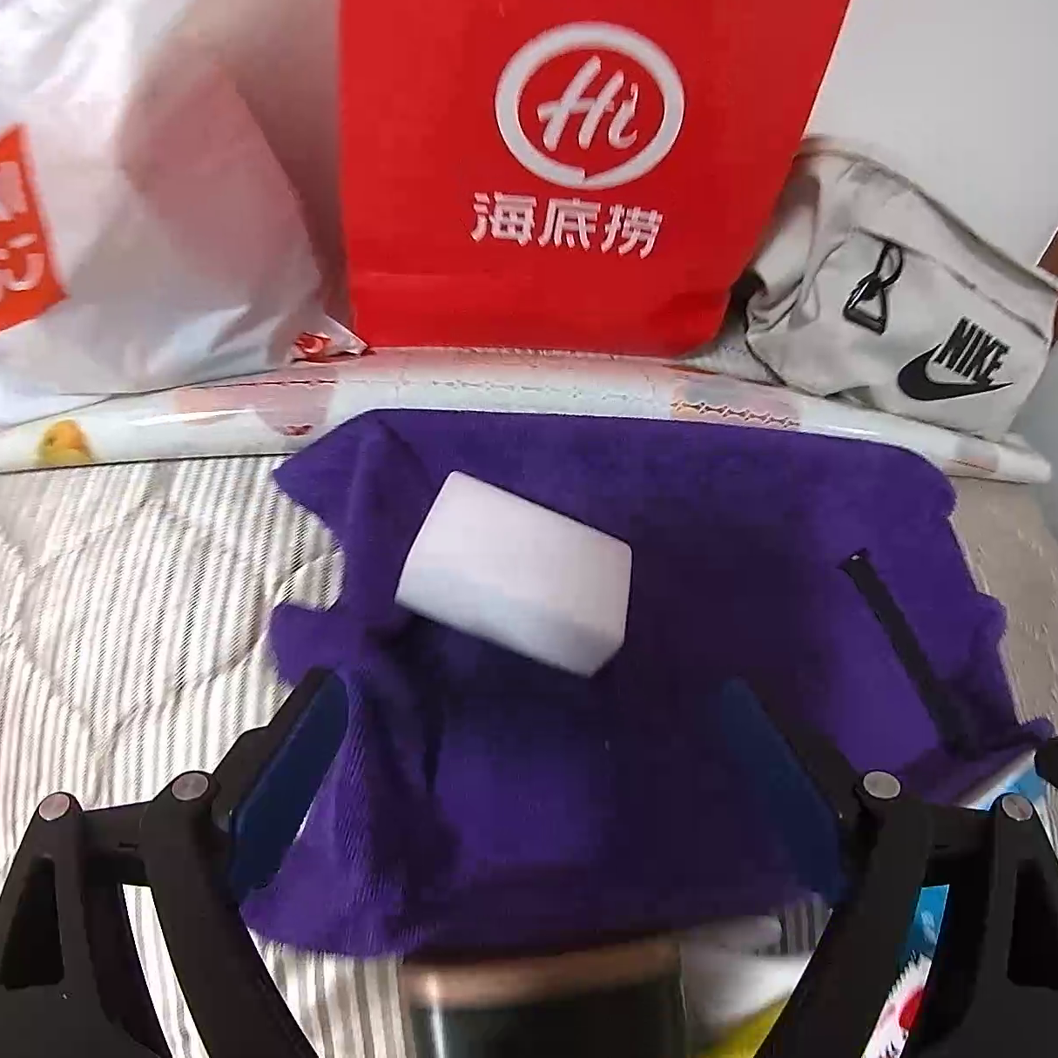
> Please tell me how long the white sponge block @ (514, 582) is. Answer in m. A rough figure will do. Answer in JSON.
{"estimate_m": 0.08}
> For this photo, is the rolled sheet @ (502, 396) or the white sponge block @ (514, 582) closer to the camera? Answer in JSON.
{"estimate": "white sponge block"}
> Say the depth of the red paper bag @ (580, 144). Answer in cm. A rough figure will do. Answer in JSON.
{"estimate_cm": 20}
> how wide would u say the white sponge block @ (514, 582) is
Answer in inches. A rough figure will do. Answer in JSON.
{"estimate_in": 2}
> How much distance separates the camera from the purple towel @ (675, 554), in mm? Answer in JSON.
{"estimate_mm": 251}
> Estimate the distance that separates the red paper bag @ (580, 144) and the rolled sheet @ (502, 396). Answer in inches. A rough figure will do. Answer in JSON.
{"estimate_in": 5}
